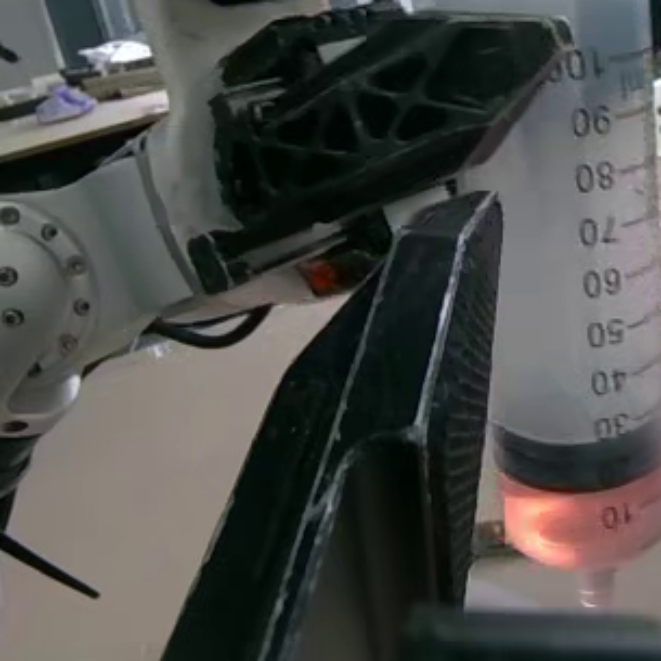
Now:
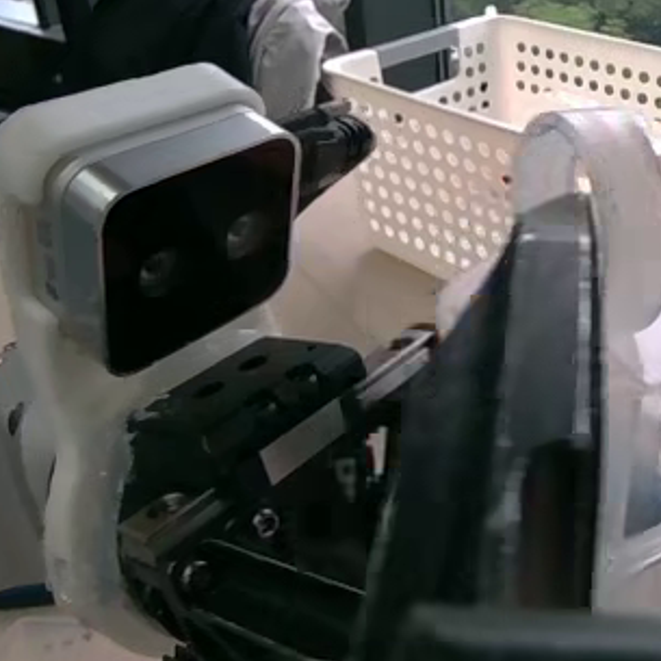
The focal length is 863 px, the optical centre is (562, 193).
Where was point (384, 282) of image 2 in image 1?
hidden
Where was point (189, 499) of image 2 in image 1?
moved
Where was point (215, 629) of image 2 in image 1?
moved
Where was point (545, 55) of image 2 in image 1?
out of view
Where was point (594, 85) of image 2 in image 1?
out of view
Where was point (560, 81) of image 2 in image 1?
out of view
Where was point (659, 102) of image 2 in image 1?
out of view
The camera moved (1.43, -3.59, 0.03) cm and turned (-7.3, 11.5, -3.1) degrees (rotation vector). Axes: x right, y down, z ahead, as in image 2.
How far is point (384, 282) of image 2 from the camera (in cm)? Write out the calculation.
Same point in image 1: hidden, so can't triangulate
Estimated depth ≈ 52.8 cm
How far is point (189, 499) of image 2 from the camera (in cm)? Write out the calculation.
Same point in image 1: it moved, so can't triangulate
Estimated depth ≈ 14.2 cm
